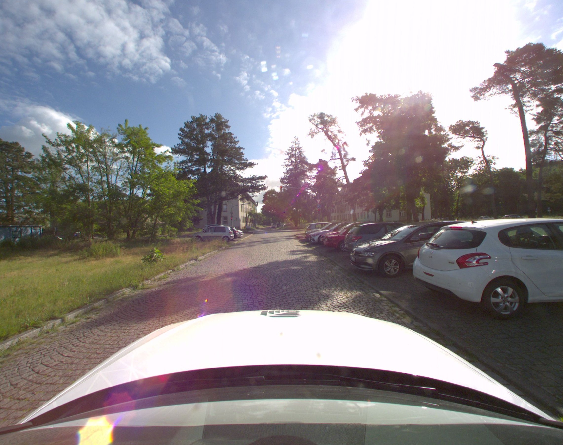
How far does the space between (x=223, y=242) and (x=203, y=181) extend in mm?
21106

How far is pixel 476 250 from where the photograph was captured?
391 centimetres

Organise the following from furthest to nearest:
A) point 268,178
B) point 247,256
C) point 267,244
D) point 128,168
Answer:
1. point 268,178
2. point 128,168
3. point 267,244
4. point 247,256

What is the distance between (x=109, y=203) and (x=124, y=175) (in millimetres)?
2726

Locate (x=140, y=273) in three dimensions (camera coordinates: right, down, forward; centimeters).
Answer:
(-442, 155, 740)

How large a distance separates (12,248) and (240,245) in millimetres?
14321

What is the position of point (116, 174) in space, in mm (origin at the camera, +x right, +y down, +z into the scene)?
(-14964, -4297, 21293)

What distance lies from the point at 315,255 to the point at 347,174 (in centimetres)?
3183

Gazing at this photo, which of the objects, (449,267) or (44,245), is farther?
(44,245)

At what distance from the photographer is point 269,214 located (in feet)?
257

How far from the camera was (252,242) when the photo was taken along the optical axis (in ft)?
66.4

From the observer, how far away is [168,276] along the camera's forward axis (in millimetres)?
7729

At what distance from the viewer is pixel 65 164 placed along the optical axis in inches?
713

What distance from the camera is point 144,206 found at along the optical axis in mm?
17328

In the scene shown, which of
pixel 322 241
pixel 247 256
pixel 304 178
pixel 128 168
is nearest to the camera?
pixel 247 256

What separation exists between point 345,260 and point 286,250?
4459 mm

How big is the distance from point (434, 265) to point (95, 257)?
13.6m

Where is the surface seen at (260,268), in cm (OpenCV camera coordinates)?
(-72, 153, 812)

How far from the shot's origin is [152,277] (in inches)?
286

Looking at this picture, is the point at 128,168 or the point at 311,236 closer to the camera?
the point at 311,236

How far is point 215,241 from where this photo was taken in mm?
18418

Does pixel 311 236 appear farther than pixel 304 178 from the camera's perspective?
No

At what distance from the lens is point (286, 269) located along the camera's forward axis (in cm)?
788
